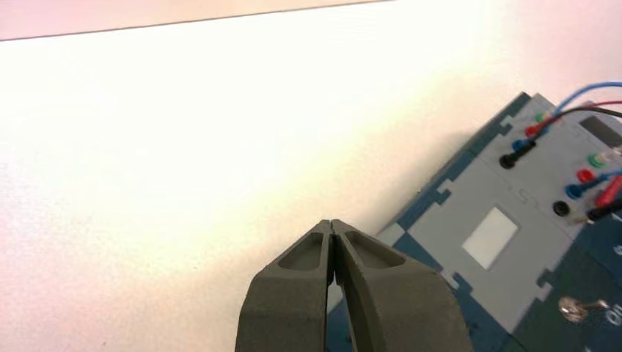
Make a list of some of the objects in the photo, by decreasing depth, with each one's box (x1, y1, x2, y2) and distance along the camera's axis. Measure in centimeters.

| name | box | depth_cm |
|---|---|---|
| gray electronic task board | [326, 94, 622, 352] | 24.5 |
| metal toggle switch | [558, 296, 609, 323] | 22.9 |

